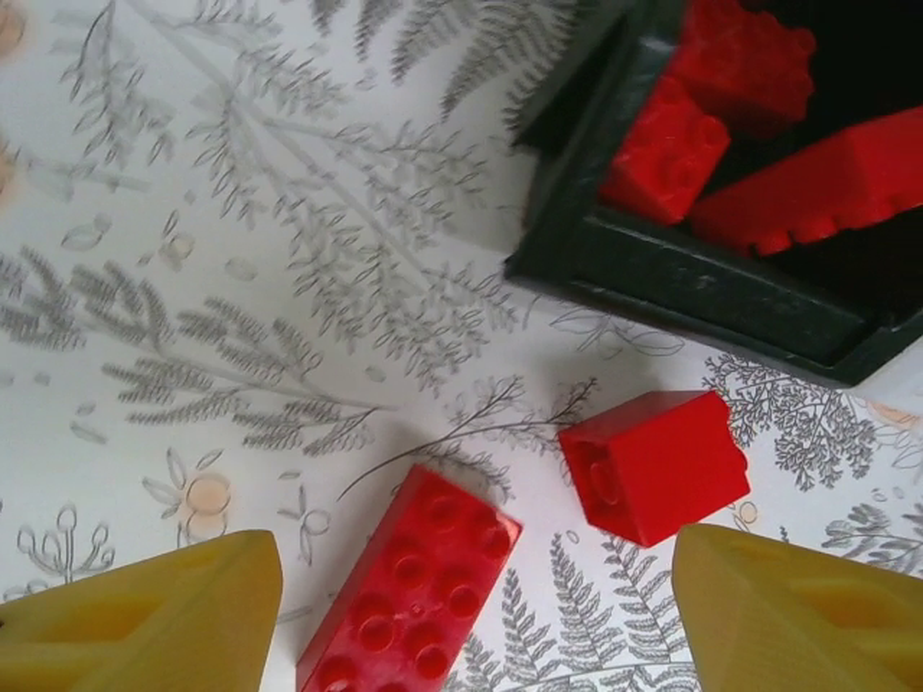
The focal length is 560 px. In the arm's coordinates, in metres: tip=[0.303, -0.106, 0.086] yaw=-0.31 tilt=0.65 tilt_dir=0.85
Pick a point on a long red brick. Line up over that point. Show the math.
Long red brick: at (410, 591)
Spot straight below the gripper: (414, 507)
Gap right in the picture ≈ -0.001 m
Gap up in the picture ≈ -0.020 m
Picture right, in the arm's axes = (cos(yaw), sin(yaw)) = (cos(-0.31), sin(-0.31)) = (0.952, -0.305)
Picture up, in the arm's axes = (-sin(yaw), cos(yaw)) = (0.305, 0.952)
Move = gap right × picture right + gap up × picture up = -0.001 × (0.952, -0.305) + (-0.020) × (0.305, 0.952) = (-0.007, -0.019) m
New position = tip + move = (0.303, -0.106) + (-0.007, -0.019) = (0.296, -0.125) m
Distance to move = √((-0.007)² + (-0.019)²) = 0.02025 m
Lined up to begin with (within 0.02 m)? 0.02025 ≥ 0.02, so no
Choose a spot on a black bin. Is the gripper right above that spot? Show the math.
Black bin: at (678, 281)
Spot straight below the gripper: (414, 507)
Gap right in the picture ≈ 0.067 m
Gap up in the picture ≈ 0.058 m
Picture right, in the arm's axes = (cos(yaw), sin(yaw)) = (cos(-0.31), sin(-0.31)) = (0.952, -0.305)
Picture up, in the arm's axes = (-sin(yaw), cos(yaw)) = (0.305, 0.952)
Move = gap right × picture right + gap up × picture up = 0.067 × (0.952, -0.305) + 0.058 × (0.305, 0.952) = (0.081, 0.035) m
New position = tip + move = (0.303, -0.106) + (0.081, 0.035) = (0.384, -0.071) m
Distance to move = √(0.081² + 0.035²) = 0.088 m
Lined up (within 0.02 m)? 0.088 ≥ 0.02, so no
